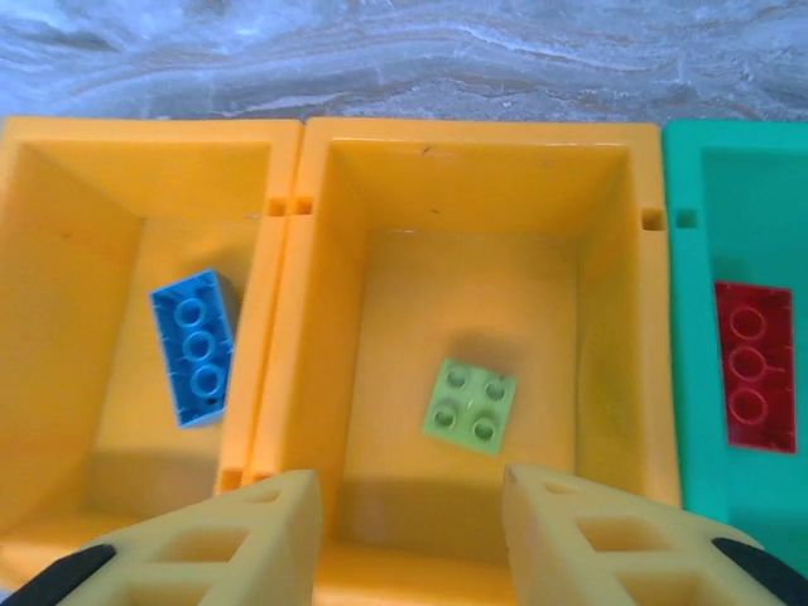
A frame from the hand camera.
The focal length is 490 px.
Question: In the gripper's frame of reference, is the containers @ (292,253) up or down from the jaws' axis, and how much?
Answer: Move 1.8 cm up.

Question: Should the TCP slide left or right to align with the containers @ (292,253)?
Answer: The containers @ (292,253)? left.

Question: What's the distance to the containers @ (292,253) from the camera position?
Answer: I'd say 16.1 cm.

